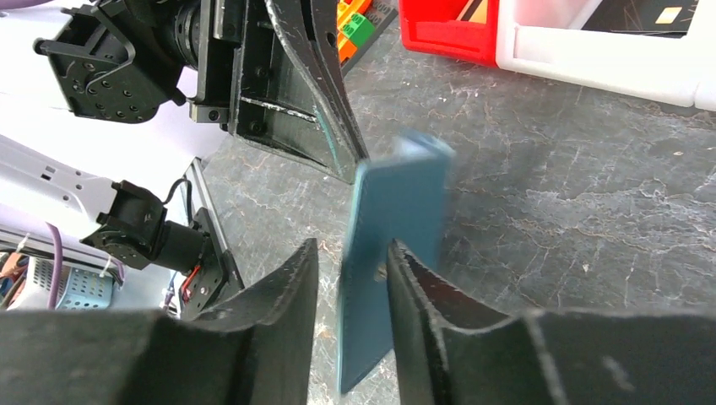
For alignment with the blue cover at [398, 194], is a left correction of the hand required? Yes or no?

no

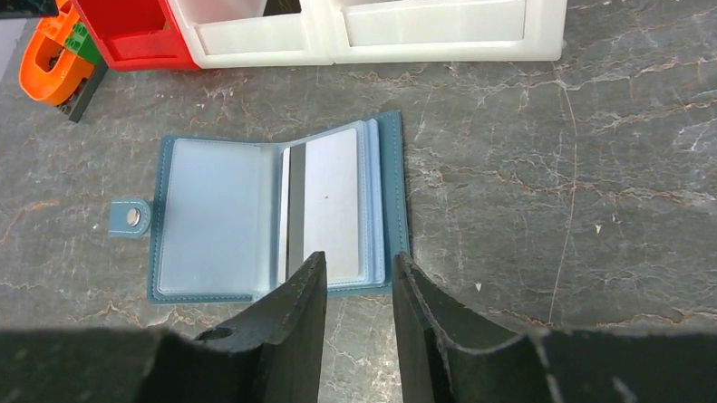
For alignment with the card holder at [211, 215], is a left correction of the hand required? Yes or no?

yes

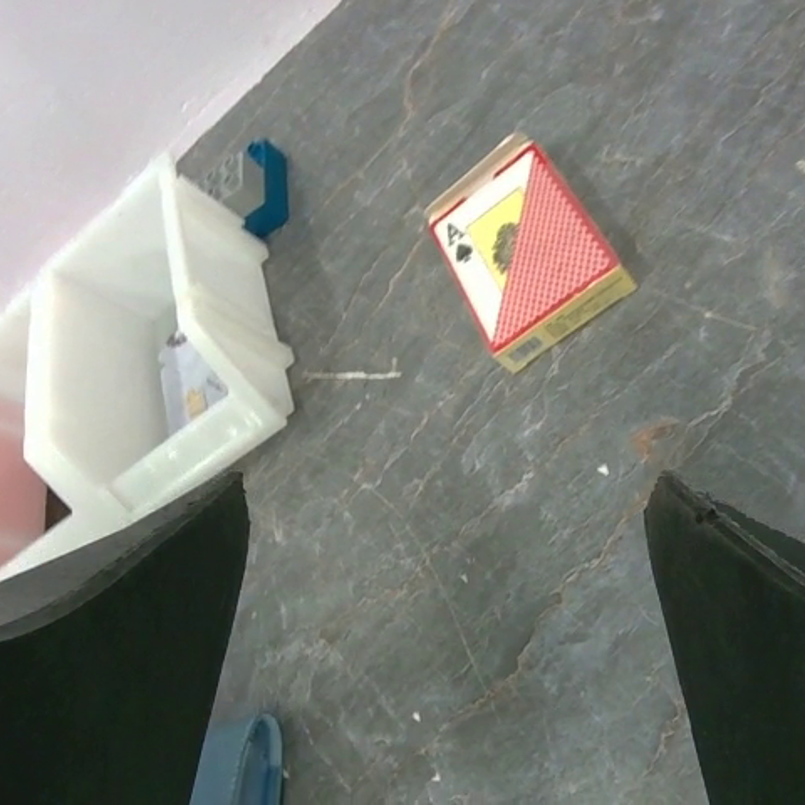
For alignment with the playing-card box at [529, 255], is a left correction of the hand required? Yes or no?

no

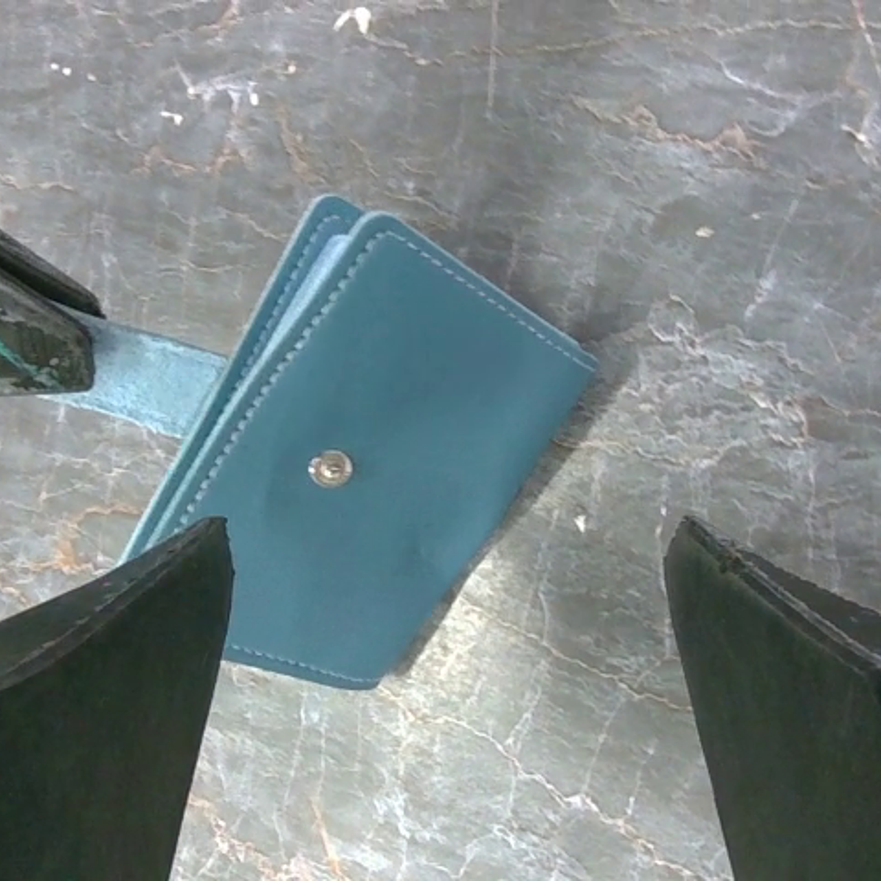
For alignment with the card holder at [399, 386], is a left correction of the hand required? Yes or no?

yes

